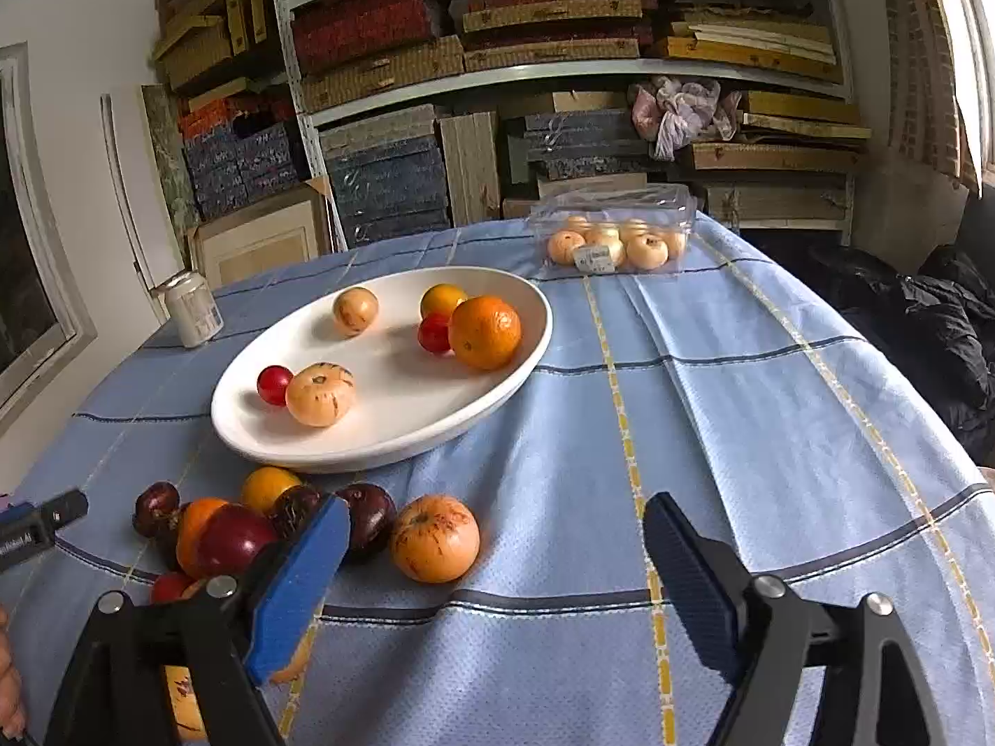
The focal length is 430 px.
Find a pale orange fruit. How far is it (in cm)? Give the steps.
Pixel: (484, 331)
Edge pixels: (485, 296), (485, 370)
Span in pixels = 370 - 296 = 74 px
Real span ~ 4.8 cm
Distance from the camera = focal length * real span / span in pixels = 430 * 4.8 / 74 = 27.9 cm
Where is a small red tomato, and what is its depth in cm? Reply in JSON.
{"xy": [274, 378], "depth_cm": 28.3}
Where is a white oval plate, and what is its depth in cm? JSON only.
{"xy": [417, 400], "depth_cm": 27.8}
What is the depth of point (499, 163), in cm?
129.7
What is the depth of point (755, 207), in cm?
109.8
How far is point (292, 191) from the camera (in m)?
1.24
